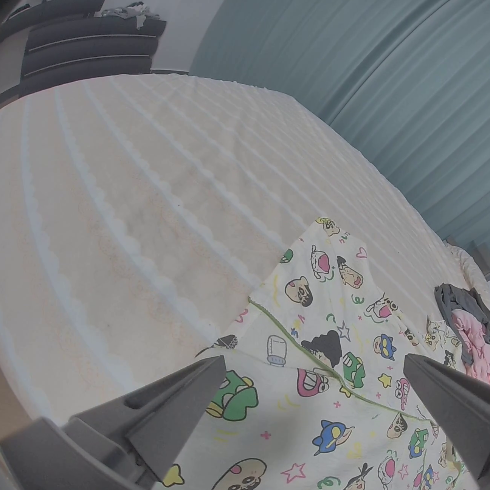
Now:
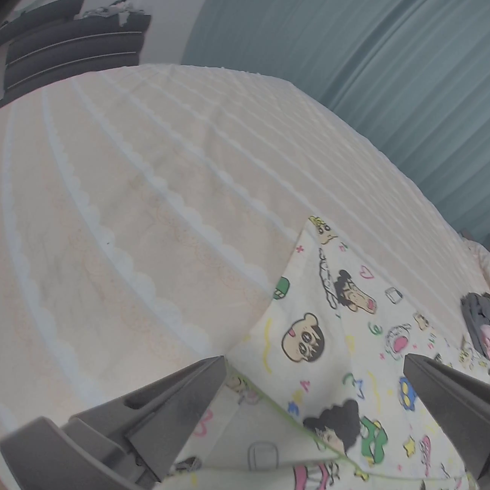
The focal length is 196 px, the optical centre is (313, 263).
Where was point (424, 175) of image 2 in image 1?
[411, 186]
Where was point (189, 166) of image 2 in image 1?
[226, 165]
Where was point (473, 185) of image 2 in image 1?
[456, 195]
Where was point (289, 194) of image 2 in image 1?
[294, 191]
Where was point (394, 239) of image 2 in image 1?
[374, 232]
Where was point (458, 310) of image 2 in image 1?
[431, 295]
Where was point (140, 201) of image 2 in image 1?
[197, 183]
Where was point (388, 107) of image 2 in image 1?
[379, 123]
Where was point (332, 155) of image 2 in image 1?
[326, 165]
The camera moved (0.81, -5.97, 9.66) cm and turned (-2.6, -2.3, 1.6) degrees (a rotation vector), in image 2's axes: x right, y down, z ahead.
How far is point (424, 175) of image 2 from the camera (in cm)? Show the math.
In image 1: (411, 186)
Lens distortion: too large to triangulate
Estimated depth ≈ 120.2 cm
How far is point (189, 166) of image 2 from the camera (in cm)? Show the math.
In image 1: (226, 165)
Lens distortion: too large to triangulate
Estimated depth ≈ 19.8 cm
